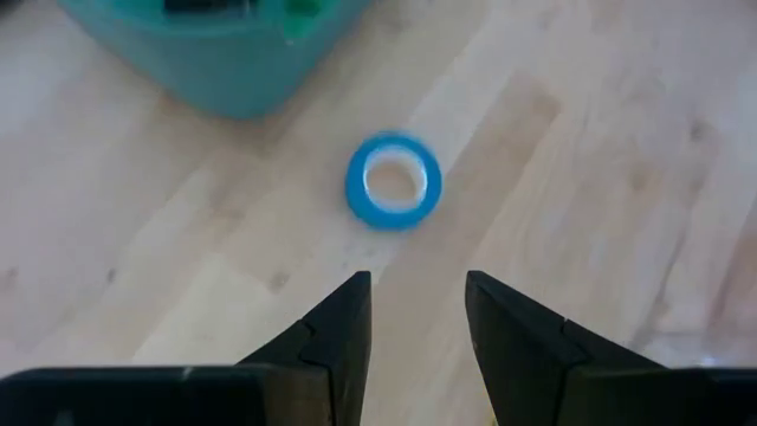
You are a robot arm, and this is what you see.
Give your best guess for how wide the blue tape roll near (385, 217) is. I need it in centimeters. A rough figure will do. 7 cm
Guess how far the blue tape roll near (385, 217) is from the lens. I need it in centimeters. A rough figure will do. 25 cm
